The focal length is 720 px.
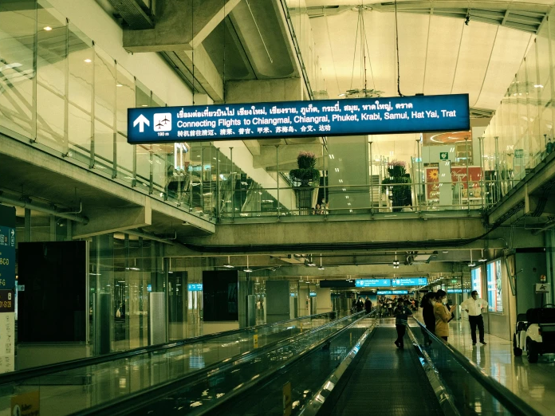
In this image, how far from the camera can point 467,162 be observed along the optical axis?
81.2 feet

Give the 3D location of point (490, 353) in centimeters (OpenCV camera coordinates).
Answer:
(604, 414, 2041)

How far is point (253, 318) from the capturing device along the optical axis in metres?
35.6

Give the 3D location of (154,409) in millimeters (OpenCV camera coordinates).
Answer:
(-1570, 2566, 9101)

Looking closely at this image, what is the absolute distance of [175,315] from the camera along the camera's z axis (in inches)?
1114

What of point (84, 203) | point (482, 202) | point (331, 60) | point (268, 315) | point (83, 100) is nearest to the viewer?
point (83, 100)

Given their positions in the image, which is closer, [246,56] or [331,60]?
[246,56]

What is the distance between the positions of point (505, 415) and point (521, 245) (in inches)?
739

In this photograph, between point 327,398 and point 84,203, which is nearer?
point 327,398

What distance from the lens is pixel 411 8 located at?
120 feet

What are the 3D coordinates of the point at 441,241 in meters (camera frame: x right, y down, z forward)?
(5.53, 1.12, 24.22)

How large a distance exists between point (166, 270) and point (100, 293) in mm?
8360

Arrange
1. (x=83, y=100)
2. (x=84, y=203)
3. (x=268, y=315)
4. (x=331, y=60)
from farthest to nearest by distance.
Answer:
(x=268, y=315) > (x=331, y=60) > (x=84, y=203) > (x=83, y=100)

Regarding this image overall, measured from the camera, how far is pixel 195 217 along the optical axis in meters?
22.7

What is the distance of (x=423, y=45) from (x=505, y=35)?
216 inches

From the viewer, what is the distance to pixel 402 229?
80.3 feet

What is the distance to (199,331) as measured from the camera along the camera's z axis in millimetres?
30950

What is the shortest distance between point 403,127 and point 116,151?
682 centimetres

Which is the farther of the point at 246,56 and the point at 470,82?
the point at 470,82

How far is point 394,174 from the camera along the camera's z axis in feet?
82.6

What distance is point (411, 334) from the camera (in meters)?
27.9

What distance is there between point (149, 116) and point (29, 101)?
2.06 m

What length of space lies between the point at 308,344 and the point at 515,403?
1638 centimetres
